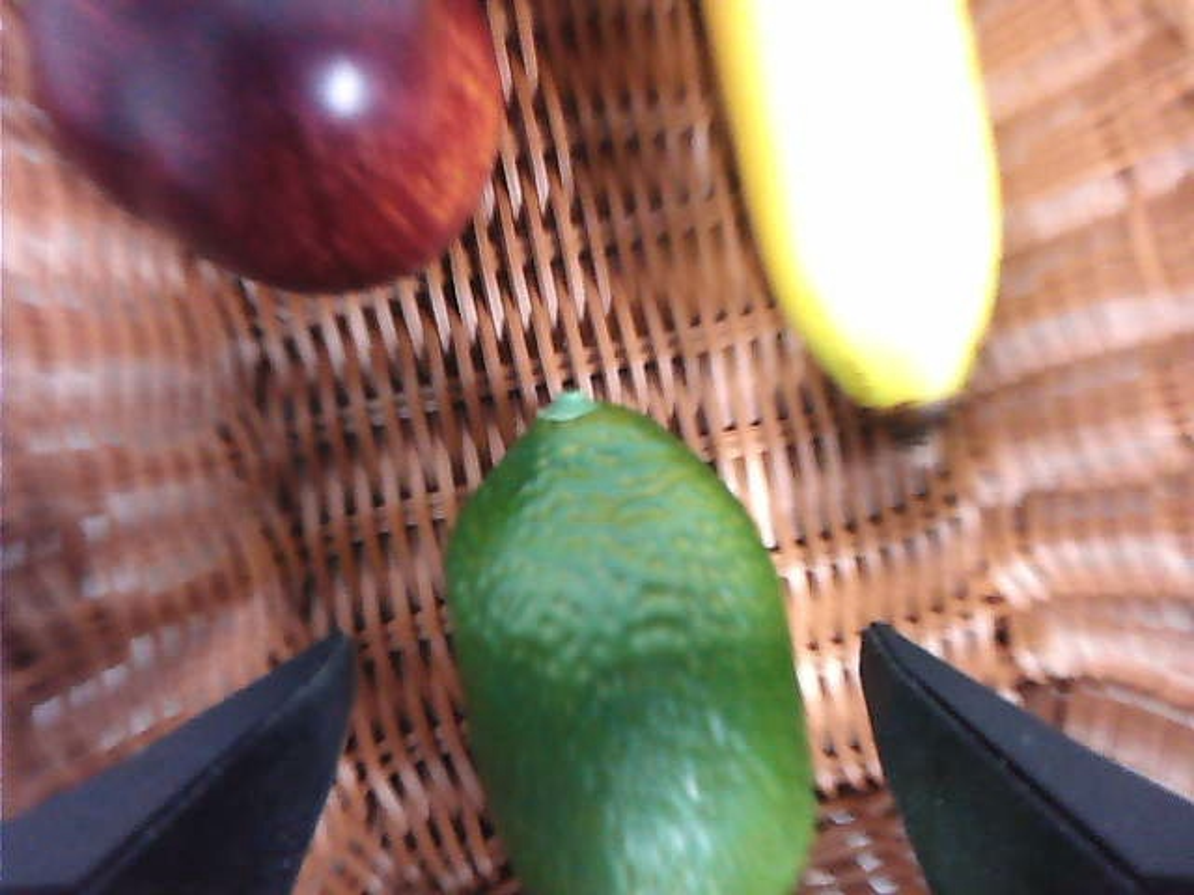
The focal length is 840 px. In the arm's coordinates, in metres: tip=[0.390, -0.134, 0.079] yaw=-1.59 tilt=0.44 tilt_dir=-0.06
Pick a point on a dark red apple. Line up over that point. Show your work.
Dark red apple: at (280, 131)
Spot straight below the gripper: (617, 652)
Offset right in the image: about -0.044 m
Offset up in the image: about 0.070 m
Image right, in the arm's axes = (cos(yaw), sin(yaw)) = (cos(-1.59), sin(-1.59)) = (-0.019, -1.000)
Image up, in the arm's axes = (-sin(yaw), cos(yaw)) = (1.000, -0.019)
Move = offset right * image right + offset up * image up = -0.044 * (-0.019, -1.000) + 0.070 * (1.000, -0.019) = (0.071, 0.043) m
Target = tip + move = (0.390, -0.134) + (0.071, 0.043) = (0.461, -0.091) m
Distance to move = sqrt(0.071^2 + 0.043^2) = 0.083 m
Lined up to begin with (within 0.02 m)? 0.083 >= 0.02, so no
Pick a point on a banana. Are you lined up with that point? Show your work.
Banana: at (868, 189)
Spot straight below the gripper: (617, 652)
Offset right in the image: about 0.041 m
Offset up in the image: about 0.071 m
Image right, in the arm's axes = (cos(yaw), sin(yaw)) = (cos(-1.59), sin(-1.59)) = (-0.019, -1.000)
Image up, in the arm's axes = (-sin(yaw), cos(yaw)) = (1.000, -0.019)
Move = offset right * image right + offset up * image up = 0.041 * (-0.019, -1.000) + 0.071 * (1.000, -0.019) = (0.070, -0.042) m
Target = tip + move = (0.390, -0.134) + (0.070, -0.042) = (0.460, -0.176) m
Distance to move = sqrt(0.070^2 + (-0.042)^2) = 0.082 m
Lined up (within 0.02 m)? 0.082 >= 0.02, so no
